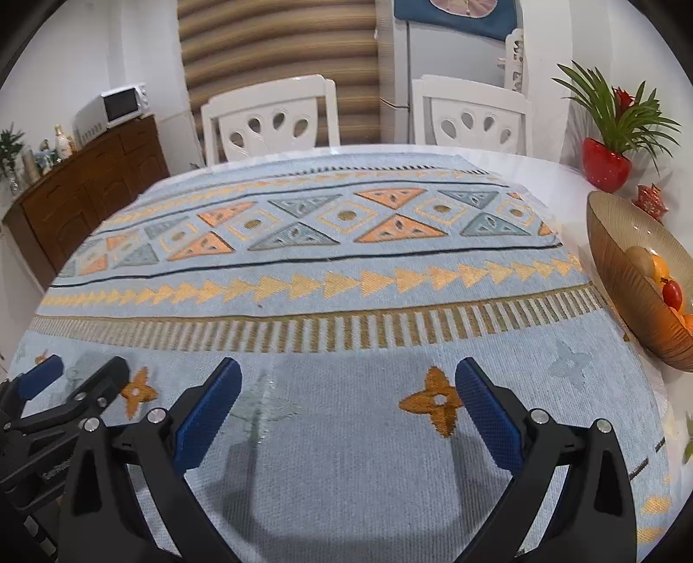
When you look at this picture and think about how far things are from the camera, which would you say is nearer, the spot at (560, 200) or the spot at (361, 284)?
spot at (361, 284)

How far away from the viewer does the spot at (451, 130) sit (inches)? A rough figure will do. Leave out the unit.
22

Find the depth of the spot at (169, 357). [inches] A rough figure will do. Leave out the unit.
6

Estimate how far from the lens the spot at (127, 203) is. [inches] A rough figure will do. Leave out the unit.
42

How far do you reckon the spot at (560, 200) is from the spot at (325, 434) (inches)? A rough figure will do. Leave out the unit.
19

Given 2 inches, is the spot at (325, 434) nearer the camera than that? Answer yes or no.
No.

